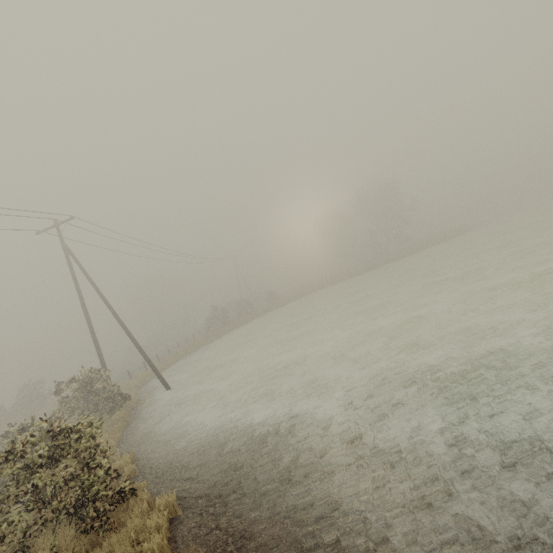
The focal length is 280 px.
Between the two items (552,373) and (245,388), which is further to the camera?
(245,388)

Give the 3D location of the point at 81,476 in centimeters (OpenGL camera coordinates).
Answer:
(-364, -374, -517)

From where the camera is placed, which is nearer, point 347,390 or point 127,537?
point 127,537

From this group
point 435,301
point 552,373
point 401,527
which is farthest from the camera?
point 435,301

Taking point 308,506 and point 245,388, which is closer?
point 308,506

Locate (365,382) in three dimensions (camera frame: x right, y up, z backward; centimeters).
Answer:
(259, -307, -802)

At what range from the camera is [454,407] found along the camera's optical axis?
5500 millimetres

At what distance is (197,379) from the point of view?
54.9 ft

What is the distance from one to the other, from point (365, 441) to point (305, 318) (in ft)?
60.0

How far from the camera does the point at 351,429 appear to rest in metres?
6.05

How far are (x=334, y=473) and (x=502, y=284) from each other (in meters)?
12.2

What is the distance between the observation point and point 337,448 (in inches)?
219

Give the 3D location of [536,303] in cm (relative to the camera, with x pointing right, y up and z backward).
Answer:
(848, -89, -903)

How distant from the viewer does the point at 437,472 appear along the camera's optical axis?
419 centimetres

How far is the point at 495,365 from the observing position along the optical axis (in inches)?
254

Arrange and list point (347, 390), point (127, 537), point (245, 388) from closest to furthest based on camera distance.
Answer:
point (127, 537) < point (347, 390) < point (245, 388)

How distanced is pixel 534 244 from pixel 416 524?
20.9m

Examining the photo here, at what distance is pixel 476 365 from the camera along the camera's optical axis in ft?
22.1

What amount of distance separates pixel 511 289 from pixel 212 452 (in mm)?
12624

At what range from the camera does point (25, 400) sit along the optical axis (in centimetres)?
2945

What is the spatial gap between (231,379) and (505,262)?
16.9 m

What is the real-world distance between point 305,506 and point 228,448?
3358 mm

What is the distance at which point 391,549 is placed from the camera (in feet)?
11.1
